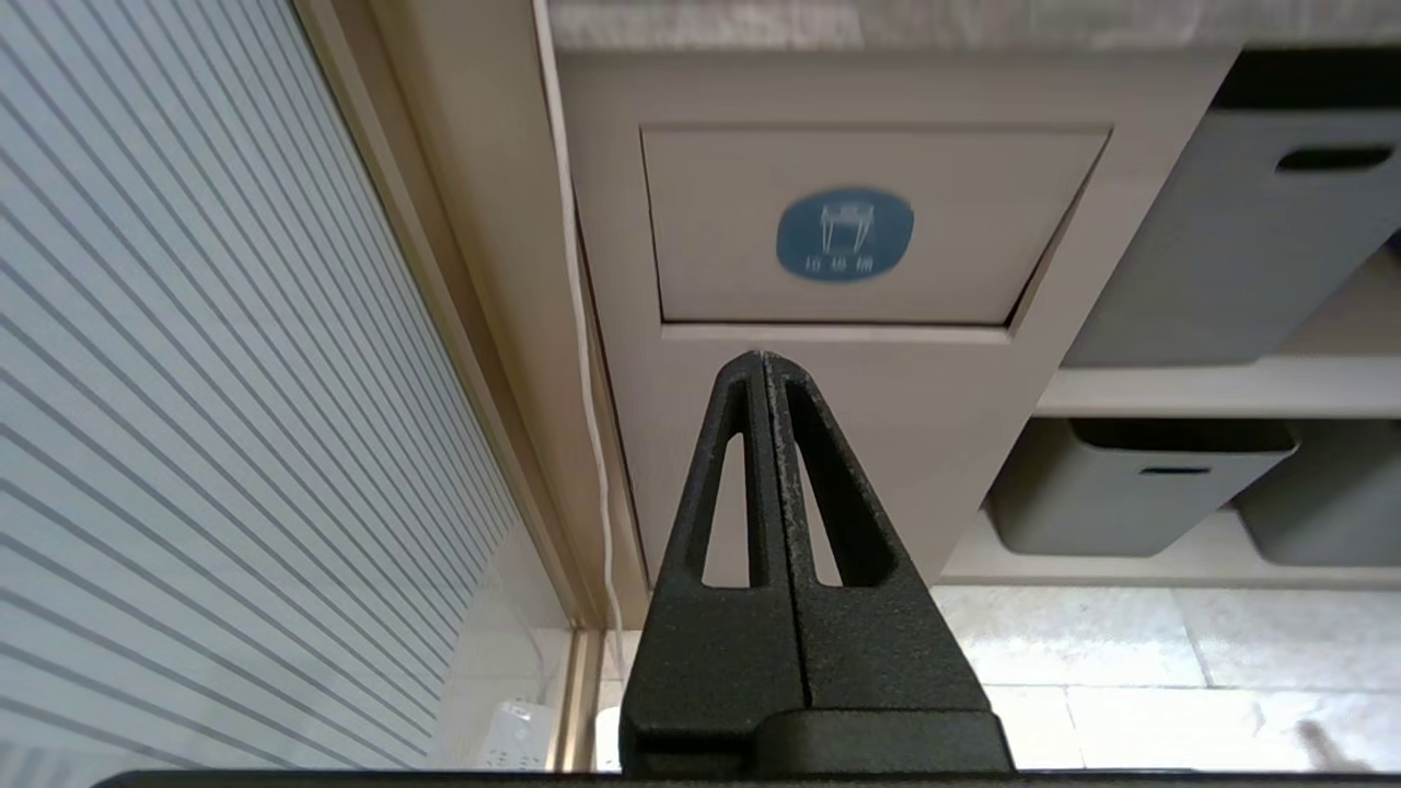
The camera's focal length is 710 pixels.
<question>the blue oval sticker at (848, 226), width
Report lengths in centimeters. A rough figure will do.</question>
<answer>10 cm</answer>
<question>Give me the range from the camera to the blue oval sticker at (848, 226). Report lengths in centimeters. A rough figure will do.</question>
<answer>52 cm</answer>
